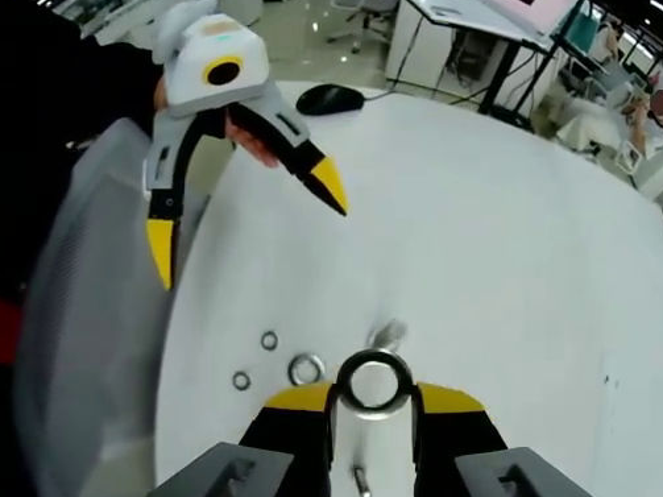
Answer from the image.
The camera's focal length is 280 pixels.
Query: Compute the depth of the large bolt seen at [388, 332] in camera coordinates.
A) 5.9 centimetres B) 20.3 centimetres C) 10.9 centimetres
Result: B)
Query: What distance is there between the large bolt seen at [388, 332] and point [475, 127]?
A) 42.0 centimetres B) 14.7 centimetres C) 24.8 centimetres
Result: A)
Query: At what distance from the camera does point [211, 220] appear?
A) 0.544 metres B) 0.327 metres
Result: B)
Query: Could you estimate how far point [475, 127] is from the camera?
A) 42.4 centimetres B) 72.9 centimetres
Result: A)
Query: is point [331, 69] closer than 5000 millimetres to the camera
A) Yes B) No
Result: A)
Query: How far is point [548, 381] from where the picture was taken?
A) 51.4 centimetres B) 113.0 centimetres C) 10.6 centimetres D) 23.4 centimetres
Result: D)
